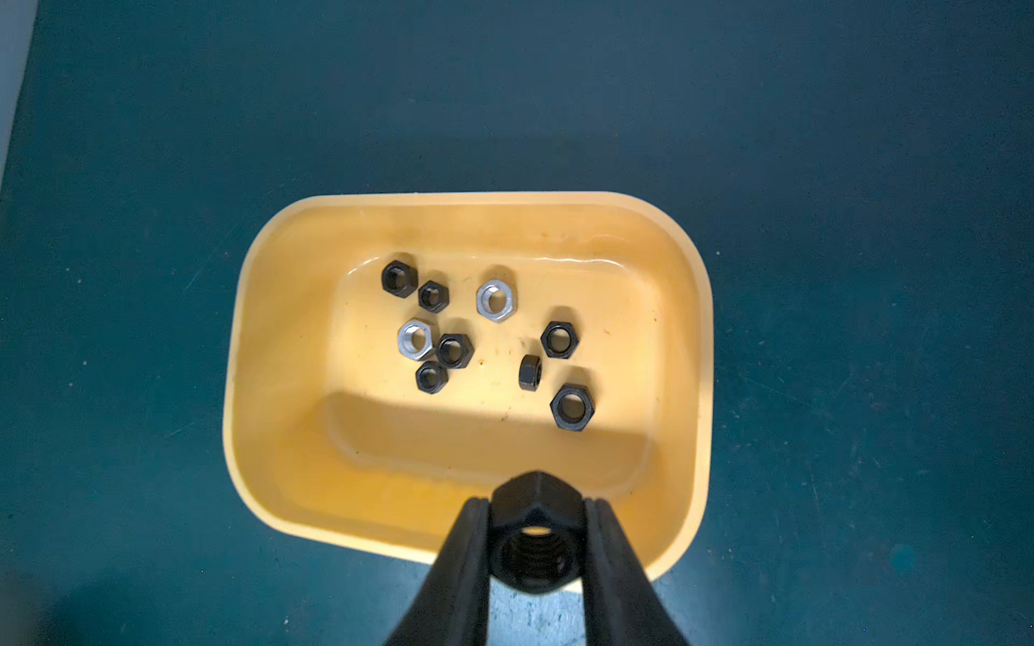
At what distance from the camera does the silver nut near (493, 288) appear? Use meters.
~0.233 m.

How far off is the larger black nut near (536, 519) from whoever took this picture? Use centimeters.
~7.9 cm.

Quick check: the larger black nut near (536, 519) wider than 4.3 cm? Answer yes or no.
No.

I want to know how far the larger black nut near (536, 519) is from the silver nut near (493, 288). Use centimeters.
~16.6 cm.

